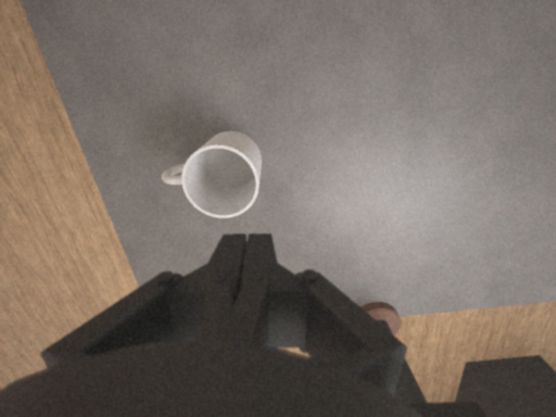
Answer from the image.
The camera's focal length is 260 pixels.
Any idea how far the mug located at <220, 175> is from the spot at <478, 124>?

Approximately 37.2 cm.

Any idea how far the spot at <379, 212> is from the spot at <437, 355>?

Approximately 172.9 cm.

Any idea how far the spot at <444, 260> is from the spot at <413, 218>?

Approximately 11.0 cm.

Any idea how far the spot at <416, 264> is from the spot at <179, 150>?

Approximately 43.5 cm.

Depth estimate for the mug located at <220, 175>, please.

38.7 cm from the camera.

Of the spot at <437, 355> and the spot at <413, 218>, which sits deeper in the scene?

The spot at <437, 355> is more distant.

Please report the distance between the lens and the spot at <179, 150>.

It's 37.5 cm away.

